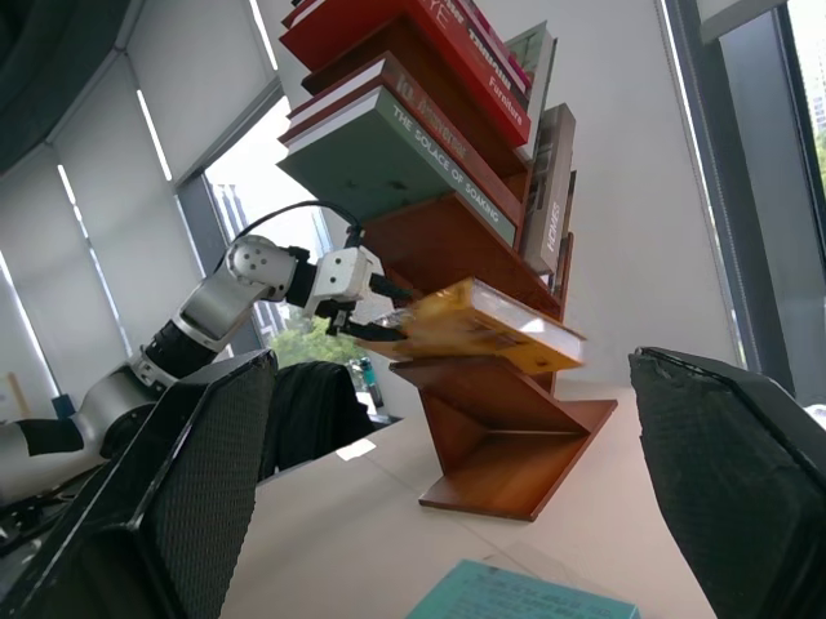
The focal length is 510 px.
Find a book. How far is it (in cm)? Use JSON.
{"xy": [466, 319], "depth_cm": 48.2}
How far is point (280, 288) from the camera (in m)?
0.512
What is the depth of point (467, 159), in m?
0.522
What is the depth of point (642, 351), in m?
0.099
